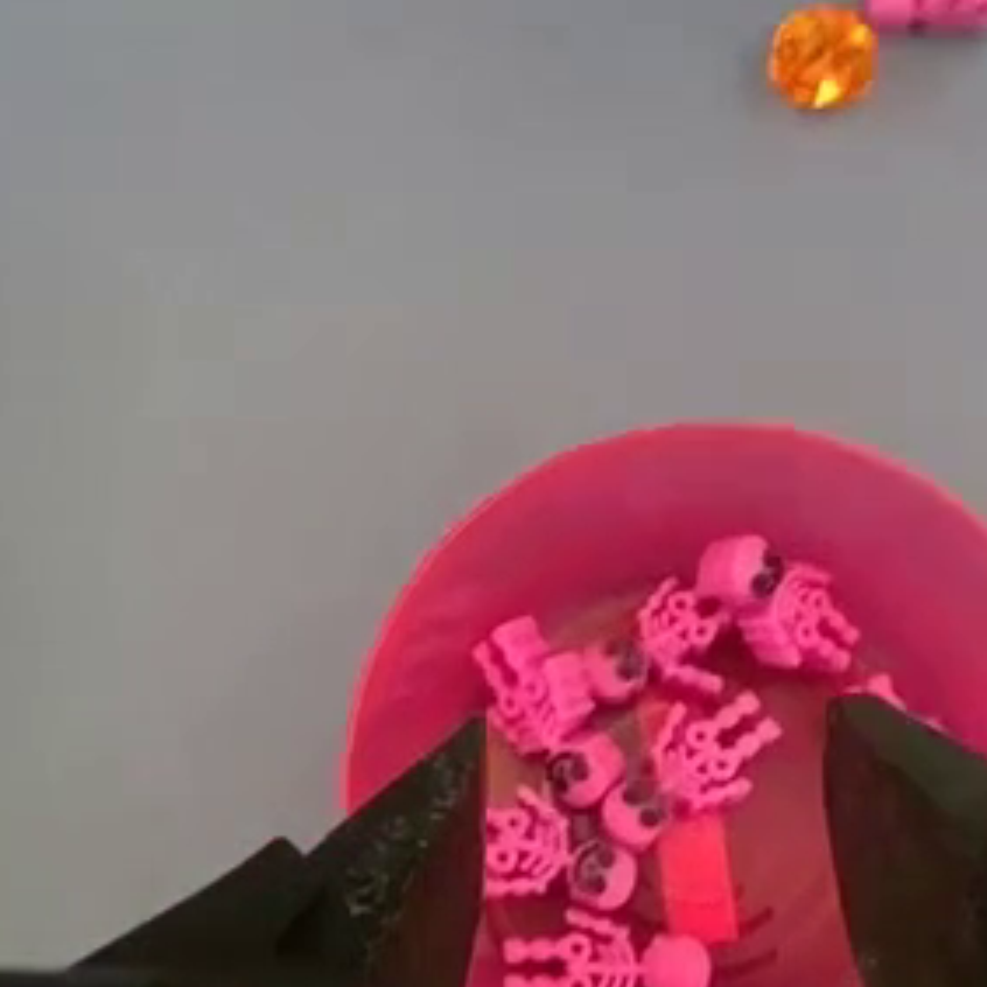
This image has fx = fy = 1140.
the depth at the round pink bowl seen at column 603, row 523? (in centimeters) The depth is 20.0 cm.
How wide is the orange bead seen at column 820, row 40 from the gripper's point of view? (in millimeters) I'd put it at 23 mm.
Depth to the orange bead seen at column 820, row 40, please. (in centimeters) Roughly 25.7 cm.
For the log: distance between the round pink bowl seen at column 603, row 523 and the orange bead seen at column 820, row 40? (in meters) Close to 0.136 m.
